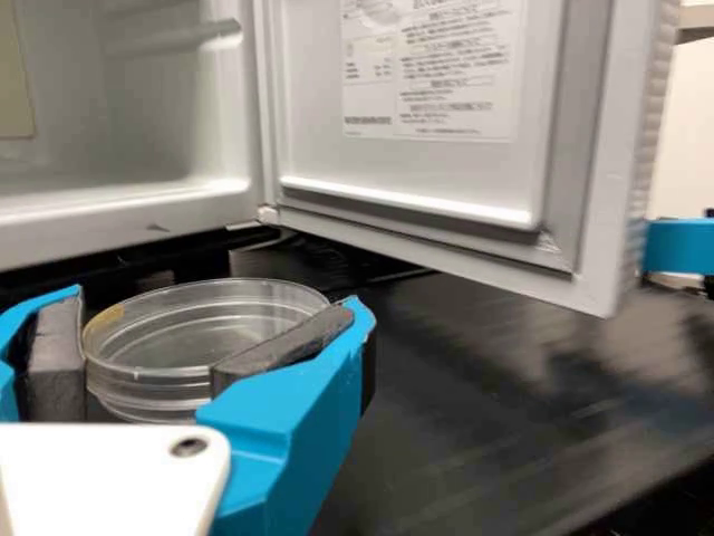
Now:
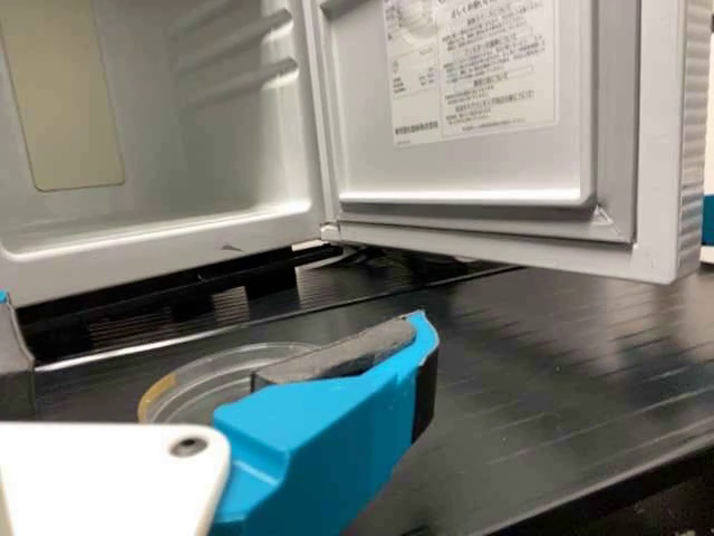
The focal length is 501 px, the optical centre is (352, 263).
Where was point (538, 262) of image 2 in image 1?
[480, 278]
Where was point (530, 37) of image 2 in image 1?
[494, 45]
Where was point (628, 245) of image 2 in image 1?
[571, 275]
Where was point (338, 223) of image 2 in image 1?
[278, 207]
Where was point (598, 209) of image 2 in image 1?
[544, 235]
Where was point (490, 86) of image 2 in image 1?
[448, 90]
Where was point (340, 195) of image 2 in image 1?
[282, 179]
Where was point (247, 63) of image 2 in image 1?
[184, 17]
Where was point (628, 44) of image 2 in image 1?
[594, 72]
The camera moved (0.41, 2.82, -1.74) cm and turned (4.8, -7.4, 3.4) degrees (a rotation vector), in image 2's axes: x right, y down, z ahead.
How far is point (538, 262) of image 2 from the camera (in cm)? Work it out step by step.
Match in image 1: (480, 278)
Lens distortion: small
With the camera's turn undone = (480, 278) rotated by (-4.8, 7.4, -3.4) degrees = (555, 312)
Parallax in y = 312 − 262 = 50 px
Pixels from centre = 312 − 263 = 49 px
Depth = (focal length × move down − pixels from centre × move ahead) ÷ parallax = (501 × 2.82 − 49 × (-1.74)) ÷ 50 = (1412.82 − (-85.26)) ÷ 50 = 1498.08 ÷ 50 = 30.0 cm
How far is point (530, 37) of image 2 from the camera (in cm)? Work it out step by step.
Match in image 1: (494, 45)
Lens distortion: small
With the camera's turn undone = (494, 45) rotated by (-4.8, 7.4, -3.4) degrees = (548, 75)
Parallax in y = 75 − 37 = 38 px
Pixels from centre = 75 − 263 = -188 px
Depth = (focal length × move down − pixels from centre × move ahead) ÷ parallax = (501 × 2.82 − (-188) × (-1.74)) ÷ 38 = (1412.82 − 327.12) ÷ 38 = 1085.7 ÷ 38 = 28.6 cm
